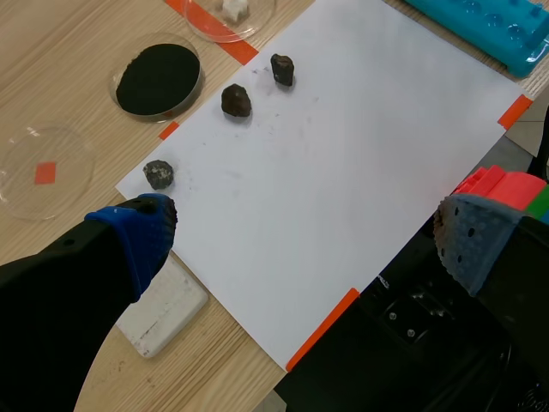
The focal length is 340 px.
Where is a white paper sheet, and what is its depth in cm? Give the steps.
Location: (300, 196)
Endpoints: (199, 277), (441, 40)
Size in pixels = √((441 − 199)² + (277 − 40)²) = 339 px
Physical size ≈ 29.3 cm
Distance from the camera = focal length × physical size / size in pixels = 340 × 29.3 / 339 = 29.4 cm
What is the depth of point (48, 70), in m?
0.332
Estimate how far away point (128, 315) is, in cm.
24.6
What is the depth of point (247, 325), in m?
0.249
